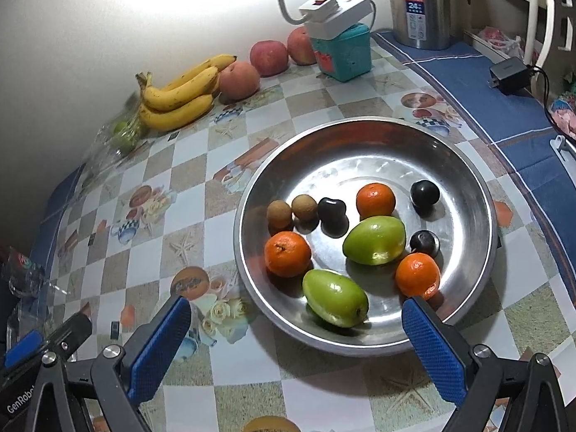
Set the gripper width for the green fruit near x=336, y=298: how wide is it? Roughly 0.036m.
Roughly how far is the steel bowl near x=336, y=157 from the green fruit near x=336, y=298 in the actual scene? Roughly 0.163m.
If you measured straight from the orange near x=416, y=276 to the teal box near x=345, y=58 with a ruler, what would you get? Roughly 0.325m.
